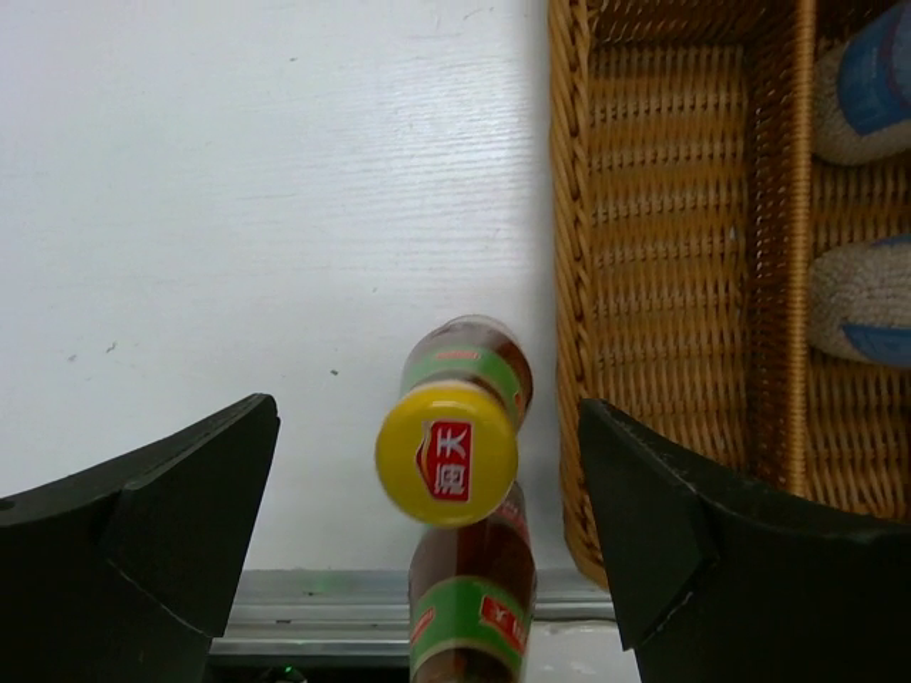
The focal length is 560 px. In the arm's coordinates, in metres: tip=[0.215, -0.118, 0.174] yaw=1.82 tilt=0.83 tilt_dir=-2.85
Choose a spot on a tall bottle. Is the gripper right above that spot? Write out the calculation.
Tall bottle: pixel (473, 579)
Where the gripper would land: (449, 362)
Offset right in the picture ≈ 0.013 m
Offset up in the picture ≈ -0.065 m
Picture right, in the arm's axes = (cos(yaw), sin(yaw)) = (cos(1.82), sin(1.82)) = (-0.247, 0.969)
Picture up, in the arm's axes = (-sin(yaw), cos(yaw)) = (-0.969, -0.247)
Move = offset right × picture right + offset up × picture up = 0.013 × (-0.247, 0.969) + (-0.065) × (-0.969, -0.247) = (0.060, 0.029) m
Goal = tip + move = (0.215, -0.118) + (0.060, 0.029) = (0.275, -0.089) m
Length of the move = √(0.060² + 0.029²) = 0.067 m
Lined up (within 0.02 m)? 0.067 ≥ 0.02, so no
